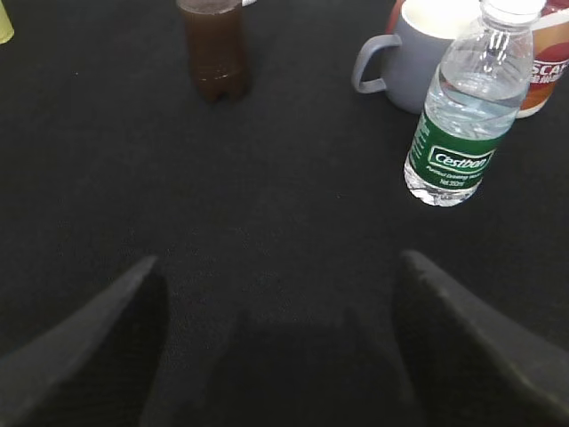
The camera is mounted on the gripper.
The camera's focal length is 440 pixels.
**How far back from the lens is the spot at pixel (73, 348)? Tell me briefly.**
Looks like 0.077 m.

**Please report the distance between the lens and the spot at pixel (0, 195). Tell me briefly.**
Somewhere near 0.354 m.

**Guess how far the spot at pixel (258, 68) is from the lens. Answer in a sentence.**
It's about 0.450 m away.

**Is the spot at pixel (388, 366) at less than 0.1 m from the camera? (yes/no)**
No

**closest to cam between the spot at pixel (404, 302) and the spot at pixel (555, 343)? Answer in a sentence.**
I'd say the spot at pixel (404, 302).

